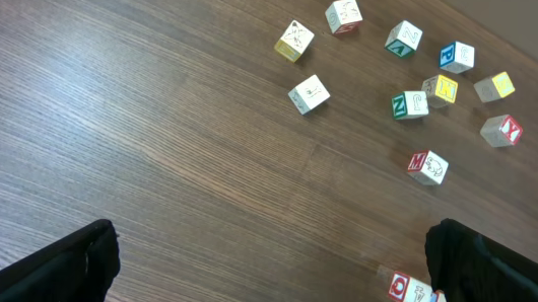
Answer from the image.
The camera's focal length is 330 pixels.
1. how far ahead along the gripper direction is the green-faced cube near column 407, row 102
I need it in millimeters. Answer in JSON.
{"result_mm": 289}
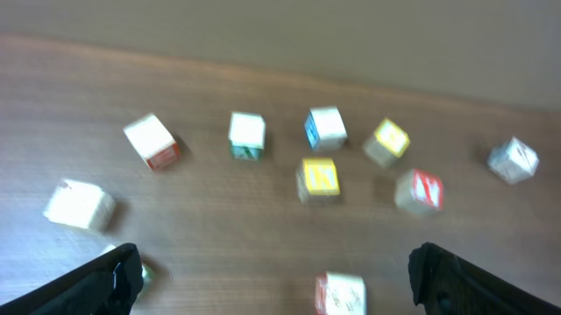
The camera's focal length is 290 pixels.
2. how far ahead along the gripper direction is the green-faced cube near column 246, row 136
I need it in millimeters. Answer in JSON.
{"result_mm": 178}
